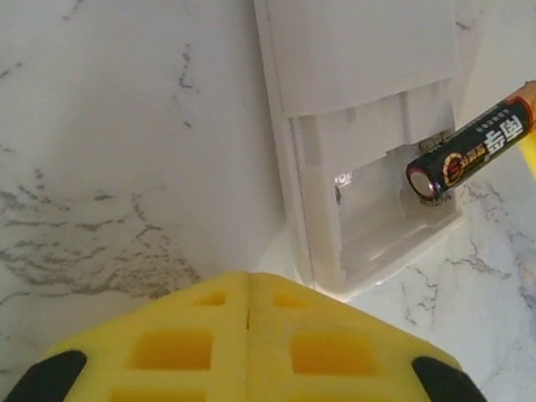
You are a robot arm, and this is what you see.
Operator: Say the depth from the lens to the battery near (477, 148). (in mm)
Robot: Somewhere near 116mm.
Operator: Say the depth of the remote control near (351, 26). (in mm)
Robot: Somewhere near 93mm.
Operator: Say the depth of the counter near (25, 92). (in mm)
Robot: Somewhere near 72mm.
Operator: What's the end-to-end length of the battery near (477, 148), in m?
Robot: Looks like 0.035m.
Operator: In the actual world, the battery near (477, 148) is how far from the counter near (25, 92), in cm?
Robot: I get 9.5cm.
